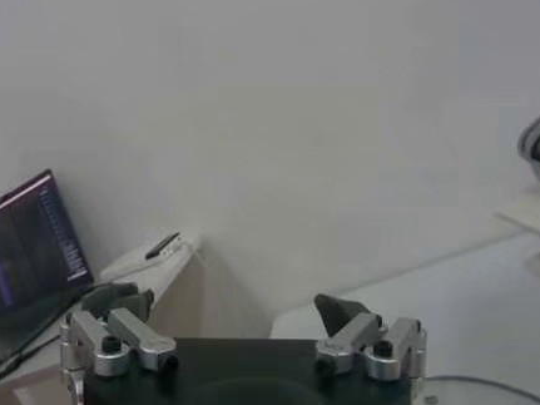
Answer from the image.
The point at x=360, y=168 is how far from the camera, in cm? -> 70.8
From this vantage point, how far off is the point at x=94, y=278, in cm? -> 87.3
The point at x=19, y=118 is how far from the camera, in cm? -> 83.4
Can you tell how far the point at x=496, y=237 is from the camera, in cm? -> 69.0
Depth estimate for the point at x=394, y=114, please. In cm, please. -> 67.8
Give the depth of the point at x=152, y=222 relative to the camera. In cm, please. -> 82.1
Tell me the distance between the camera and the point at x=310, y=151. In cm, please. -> 71.8
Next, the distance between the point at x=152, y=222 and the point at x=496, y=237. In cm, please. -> 60.6
